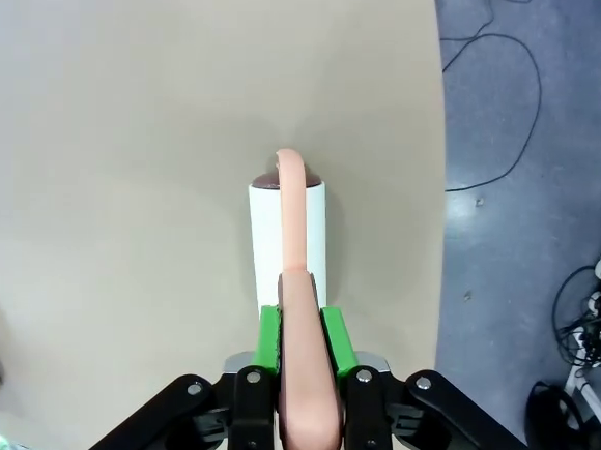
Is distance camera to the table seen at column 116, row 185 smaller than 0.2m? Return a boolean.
False
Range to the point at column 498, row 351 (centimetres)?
104.7cm
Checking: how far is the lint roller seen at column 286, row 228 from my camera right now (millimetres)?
189mm
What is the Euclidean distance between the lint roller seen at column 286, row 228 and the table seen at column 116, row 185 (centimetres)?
15.1cm
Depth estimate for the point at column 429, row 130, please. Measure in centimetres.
23.0cm
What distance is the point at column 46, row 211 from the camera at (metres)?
0.269m
